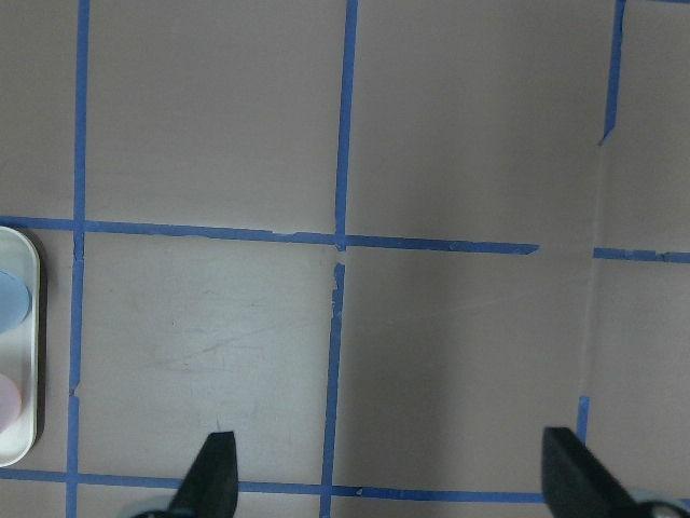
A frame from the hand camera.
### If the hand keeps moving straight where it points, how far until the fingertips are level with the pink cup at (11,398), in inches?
approximately 11.0 inches

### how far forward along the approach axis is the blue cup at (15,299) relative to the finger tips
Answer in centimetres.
approximately 27.9 centimetres

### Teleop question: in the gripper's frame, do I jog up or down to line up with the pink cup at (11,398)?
down

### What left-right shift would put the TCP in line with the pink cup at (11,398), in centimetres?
31.9 centimetres to the left

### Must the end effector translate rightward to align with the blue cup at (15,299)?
no

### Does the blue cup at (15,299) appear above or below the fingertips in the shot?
above

